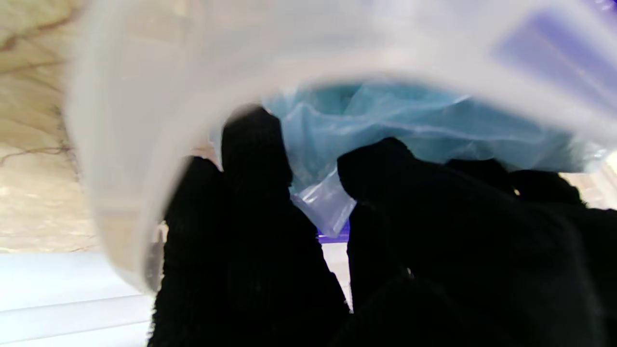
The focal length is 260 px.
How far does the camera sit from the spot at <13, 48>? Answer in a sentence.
It's roughly 78 mm from the lens.
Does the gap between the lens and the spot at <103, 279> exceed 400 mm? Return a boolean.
False
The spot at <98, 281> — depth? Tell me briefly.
267 mm.
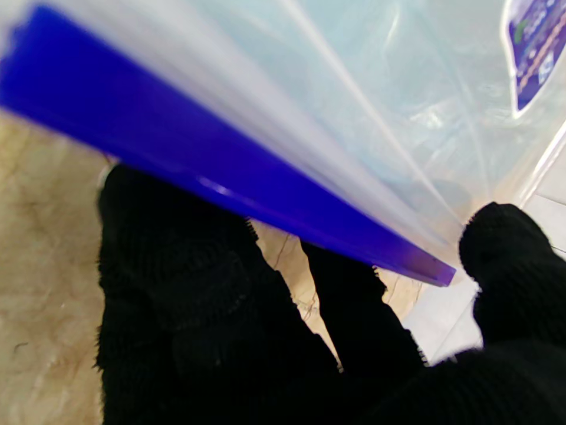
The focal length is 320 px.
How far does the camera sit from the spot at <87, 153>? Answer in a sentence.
It's roughly 99 mm from the lens.
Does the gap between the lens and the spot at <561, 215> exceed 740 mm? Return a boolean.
False
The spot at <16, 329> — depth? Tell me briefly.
111 mm.
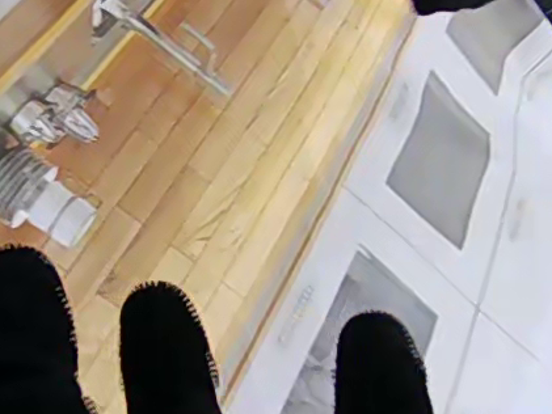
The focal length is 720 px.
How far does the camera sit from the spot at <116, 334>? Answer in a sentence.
It's roughly 557 mm from the lens.
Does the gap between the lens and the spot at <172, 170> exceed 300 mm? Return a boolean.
True
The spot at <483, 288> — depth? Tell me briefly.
846 mm.
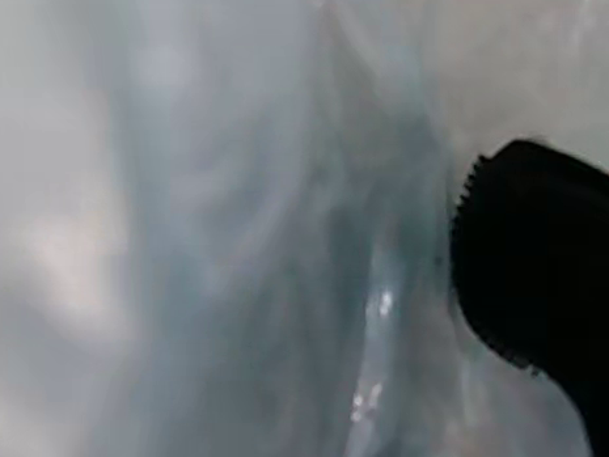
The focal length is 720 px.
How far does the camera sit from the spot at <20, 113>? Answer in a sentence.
It's roughly 121 mm from the lens.
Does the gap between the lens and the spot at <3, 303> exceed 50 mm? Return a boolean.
True
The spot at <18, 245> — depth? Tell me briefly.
117 mm.
